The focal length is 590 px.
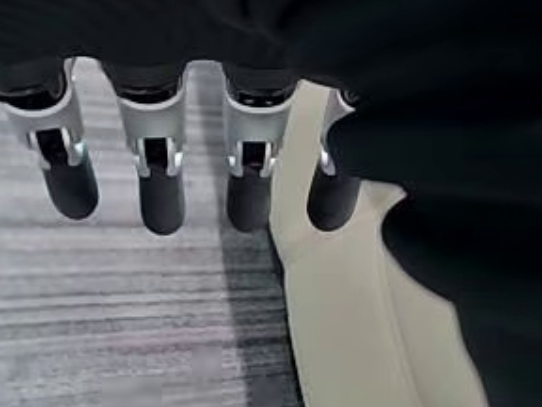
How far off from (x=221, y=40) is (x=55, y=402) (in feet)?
1.637

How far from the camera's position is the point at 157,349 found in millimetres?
573

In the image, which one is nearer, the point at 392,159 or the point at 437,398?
the point at 392,159

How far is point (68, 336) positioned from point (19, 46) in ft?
1.636

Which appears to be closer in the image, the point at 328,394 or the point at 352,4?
the point at 352,4

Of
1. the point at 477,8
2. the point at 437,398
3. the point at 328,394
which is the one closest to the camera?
the point at 477,8

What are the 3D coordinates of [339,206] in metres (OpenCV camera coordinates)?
(0.021, 0.001, 0.182)

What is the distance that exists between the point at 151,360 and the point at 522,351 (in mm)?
541

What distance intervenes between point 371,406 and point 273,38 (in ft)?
1.557

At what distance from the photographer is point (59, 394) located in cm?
51.8

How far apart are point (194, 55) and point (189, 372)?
513mm

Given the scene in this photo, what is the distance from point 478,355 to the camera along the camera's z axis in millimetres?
71

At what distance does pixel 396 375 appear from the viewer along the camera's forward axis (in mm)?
479

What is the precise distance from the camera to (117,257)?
0.604 m

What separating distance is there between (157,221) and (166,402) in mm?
412

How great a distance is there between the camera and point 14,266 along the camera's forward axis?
560 millimetres

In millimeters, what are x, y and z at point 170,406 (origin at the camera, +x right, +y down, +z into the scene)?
(-99, 198, 551)

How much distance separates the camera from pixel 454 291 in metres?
0.069

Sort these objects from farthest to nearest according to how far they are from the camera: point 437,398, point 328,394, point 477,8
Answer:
point 328,394 → point 437,398 → point 477,8

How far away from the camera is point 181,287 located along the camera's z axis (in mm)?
616

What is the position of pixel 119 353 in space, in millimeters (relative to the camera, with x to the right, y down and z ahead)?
(-150, 146, 557)

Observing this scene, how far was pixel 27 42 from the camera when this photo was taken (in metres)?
0.096

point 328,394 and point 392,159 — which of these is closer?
point 392,159
